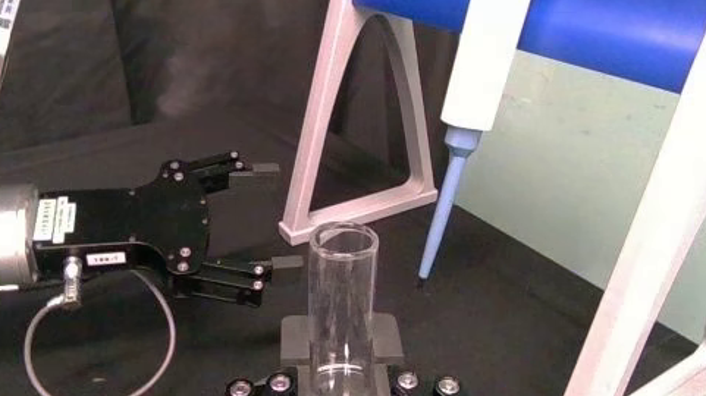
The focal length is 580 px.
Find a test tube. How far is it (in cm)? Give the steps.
Location: (348, 299)
Edges: (310, 336), (372, 336)
Apparent span = 372 - 310 = 62 px
True span ≈ 1.5 cm
Distance = focal length · true span / apparent span = 580 · 1.5 / 62 = 14.0 cm
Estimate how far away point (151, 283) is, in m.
0.356
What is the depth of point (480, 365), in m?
0.393
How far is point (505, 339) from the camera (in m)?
0.414
